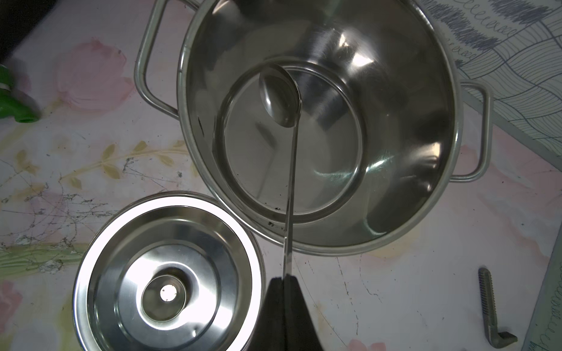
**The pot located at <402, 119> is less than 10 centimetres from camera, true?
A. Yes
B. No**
B

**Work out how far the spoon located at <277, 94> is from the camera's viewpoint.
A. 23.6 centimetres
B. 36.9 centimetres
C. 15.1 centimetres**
A

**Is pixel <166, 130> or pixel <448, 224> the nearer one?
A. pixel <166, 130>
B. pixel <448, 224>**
A

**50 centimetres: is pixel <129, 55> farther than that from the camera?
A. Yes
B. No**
B

